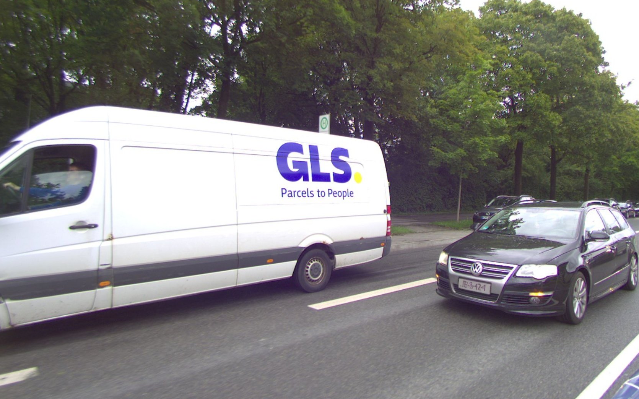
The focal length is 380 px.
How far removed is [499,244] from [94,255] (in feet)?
15.8

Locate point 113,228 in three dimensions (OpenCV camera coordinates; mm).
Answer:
(-2308, 317, 4355)

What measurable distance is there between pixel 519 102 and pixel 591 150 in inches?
373

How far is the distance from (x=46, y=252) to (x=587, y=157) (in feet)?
99.6

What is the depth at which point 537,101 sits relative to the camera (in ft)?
66.2

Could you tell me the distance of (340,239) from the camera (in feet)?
21.2

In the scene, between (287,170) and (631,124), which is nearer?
(287,170)

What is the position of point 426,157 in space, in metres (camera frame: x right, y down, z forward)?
(7.61, -2.89, 26.74)

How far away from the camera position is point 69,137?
4184 millimetres

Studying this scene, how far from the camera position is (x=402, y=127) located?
63.2 ft

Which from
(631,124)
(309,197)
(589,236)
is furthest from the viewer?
(631,124)

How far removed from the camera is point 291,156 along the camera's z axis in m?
5.96

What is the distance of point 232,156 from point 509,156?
4193 centimetres

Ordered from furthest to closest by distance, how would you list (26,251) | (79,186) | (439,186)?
(439,186)
(79,186)
(26,251)

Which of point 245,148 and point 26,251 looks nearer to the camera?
point 26,251

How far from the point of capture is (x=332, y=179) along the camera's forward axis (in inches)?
253

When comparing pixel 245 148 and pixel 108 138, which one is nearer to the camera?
pixel 108 138

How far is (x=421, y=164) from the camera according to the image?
88.5 feet

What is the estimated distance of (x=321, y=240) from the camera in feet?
20.2

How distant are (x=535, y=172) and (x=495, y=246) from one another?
3617 centimetres

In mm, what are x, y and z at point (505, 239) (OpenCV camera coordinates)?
(2560, 523, 5135)

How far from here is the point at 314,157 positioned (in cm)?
624

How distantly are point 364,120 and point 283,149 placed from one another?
1079cm
